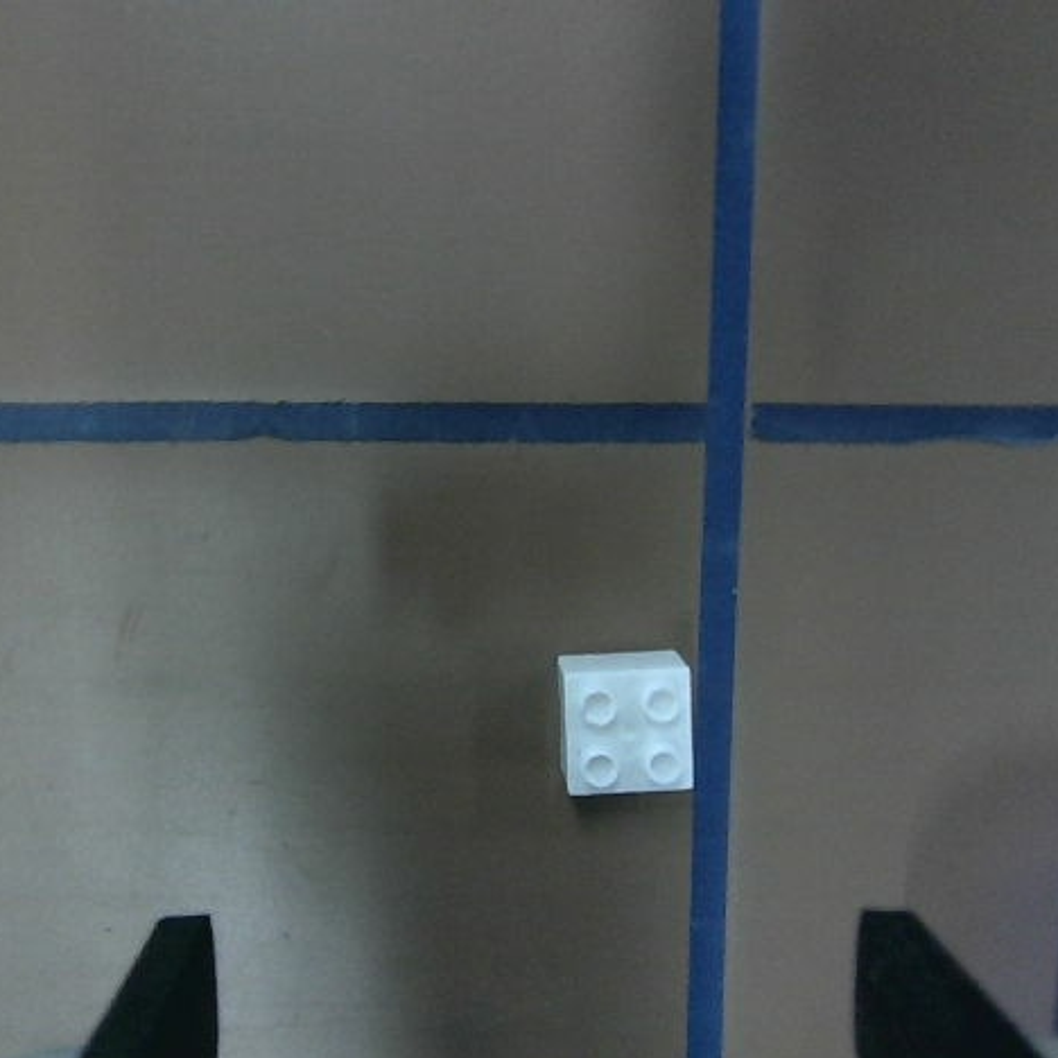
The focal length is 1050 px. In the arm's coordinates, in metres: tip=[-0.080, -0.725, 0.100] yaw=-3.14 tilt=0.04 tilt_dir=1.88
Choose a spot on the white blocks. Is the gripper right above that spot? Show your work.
White blocks: at (625, 724)
Going straight down, the gripper lands at: (505, 719)
Gap right in the image ≈ 0.027 m
Gap up in the image ≈ 0.004 m
Image right, in the arm's axes = (cos(yaw), sin(yaw)) = (cos(-3.14), sin(-3.14)) = (-1.000, -0.002)
Image up, in the arm's axes = (-sin(yaw), cos(yaw)) = (0.002, -1.000)
Move = gap right × image right + gap up × image up = 0.027 × (-1.000, -0.002) + 0.004 × (0.002, -1.000) = (-0.027, -0.004) m
New position = tip + move = (-0.080, -0.725) + (-0.027, -0.004) = (-0.107, -0.729) m
Length of the move = √((-0.027)² + (-0.004)²) = 0.027 m
Lined up (within 0.02 m)? 0.027 ≥ 0.02, so no
